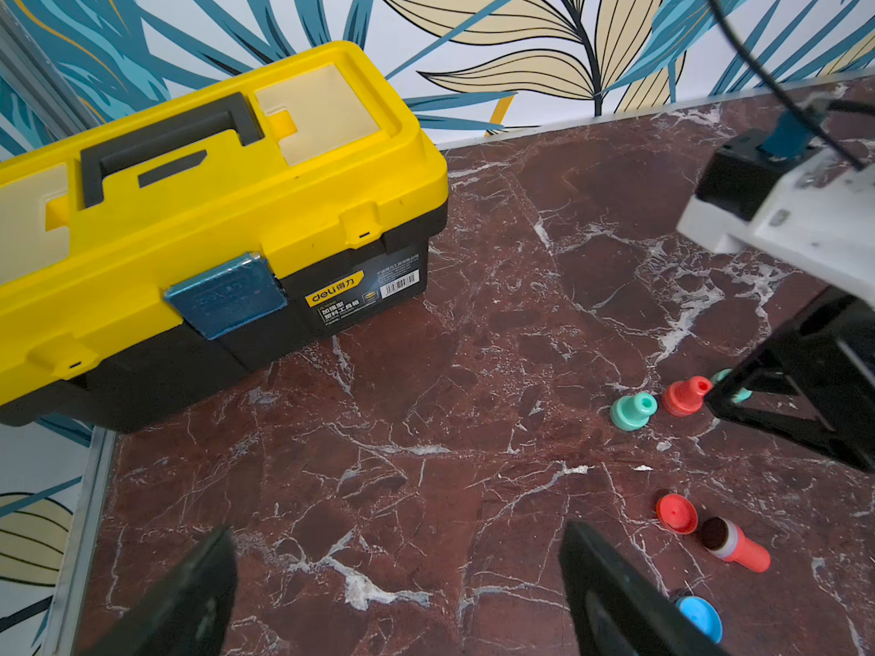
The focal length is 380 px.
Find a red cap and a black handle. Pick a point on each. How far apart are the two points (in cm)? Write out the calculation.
Red cap: pixel (676, 512), depth: about 29.7 cm
Black handle: pixel (155, 139), depth: about 28.0 cm
Difference in the image plane: about 48.3 cm
Depth difference = 29.7 - 28.0 = 1.7 cm
Total distance = sqrt(difference in the image plane^2 + depth difference^2) = sqrt(48.3^2 + 1.7^2) = 48.3 cm
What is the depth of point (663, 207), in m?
0.439
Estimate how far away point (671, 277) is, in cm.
39.6
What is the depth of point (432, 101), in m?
0.495
